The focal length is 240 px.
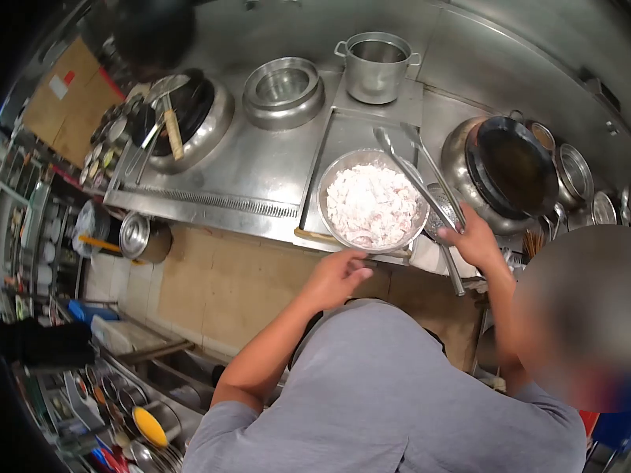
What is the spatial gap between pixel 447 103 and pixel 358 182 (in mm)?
746

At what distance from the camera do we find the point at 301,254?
1.543 m

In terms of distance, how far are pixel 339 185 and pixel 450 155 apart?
1.643ft

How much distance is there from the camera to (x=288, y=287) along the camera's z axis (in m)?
1.516

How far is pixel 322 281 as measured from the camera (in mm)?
440

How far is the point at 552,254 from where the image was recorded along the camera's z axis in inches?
26.62

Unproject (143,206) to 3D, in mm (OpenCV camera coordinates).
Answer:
(-821, -132, 929)

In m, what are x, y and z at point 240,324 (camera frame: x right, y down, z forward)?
(-0.520, 0.587, 1.515)

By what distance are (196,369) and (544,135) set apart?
2430mm

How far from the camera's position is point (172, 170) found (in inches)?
39.29

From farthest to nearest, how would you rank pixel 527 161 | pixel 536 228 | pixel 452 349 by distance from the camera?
pixel 452 349 → pixel 536 228 → pixel 527 161

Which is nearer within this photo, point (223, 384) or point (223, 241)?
point (223, 384)

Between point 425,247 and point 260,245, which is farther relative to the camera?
point 260,245

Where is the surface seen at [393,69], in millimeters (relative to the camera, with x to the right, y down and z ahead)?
(271, -641, 733)

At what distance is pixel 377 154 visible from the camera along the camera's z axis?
29.46 inches

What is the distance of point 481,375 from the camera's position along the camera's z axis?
1113 millimetres

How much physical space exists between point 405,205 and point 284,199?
0.442 metres

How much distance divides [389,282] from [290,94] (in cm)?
122.7

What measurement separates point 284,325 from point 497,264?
39.1 cm

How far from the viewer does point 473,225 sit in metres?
0.385

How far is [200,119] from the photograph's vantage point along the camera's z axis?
2.892 feet

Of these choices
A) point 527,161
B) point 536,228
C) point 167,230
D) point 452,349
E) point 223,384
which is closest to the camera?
point 223,384

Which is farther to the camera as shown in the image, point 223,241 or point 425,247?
point 223,241
